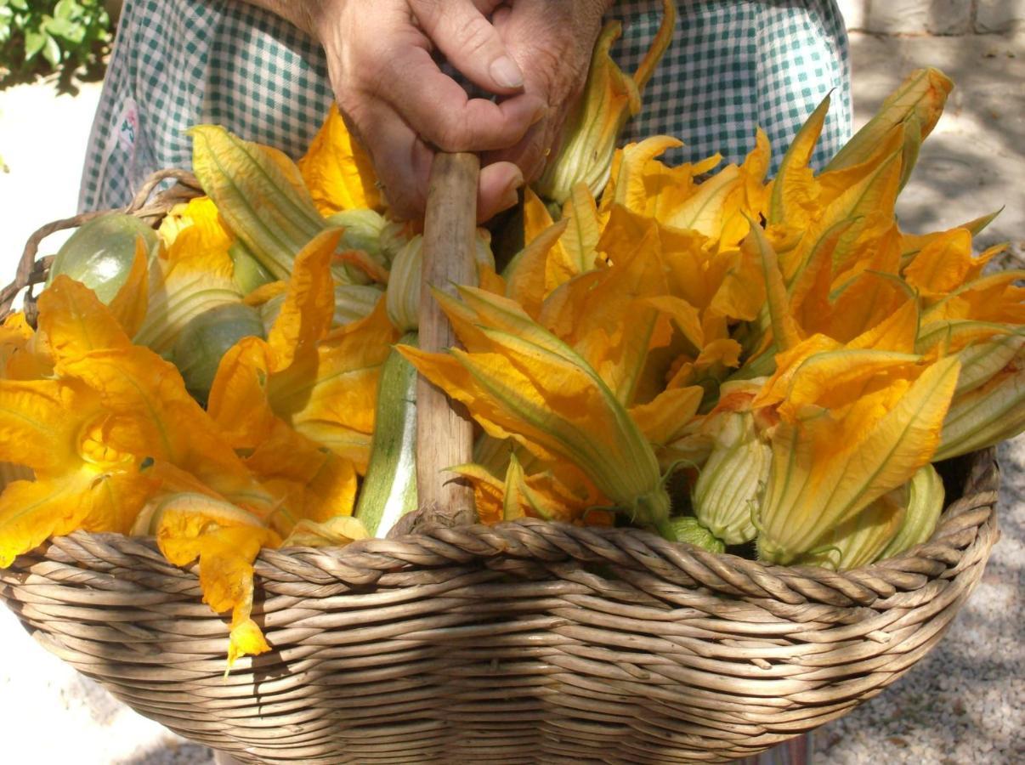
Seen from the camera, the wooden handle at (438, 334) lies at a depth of 791mm.
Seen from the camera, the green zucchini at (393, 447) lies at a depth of 837mm.
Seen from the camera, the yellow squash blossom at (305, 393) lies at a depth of 855mm.
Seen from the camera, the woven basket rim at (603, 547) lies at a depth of 725mm.
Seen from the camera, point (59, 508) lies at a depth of 767mm.
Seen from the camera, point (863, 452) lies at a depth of 736mm.
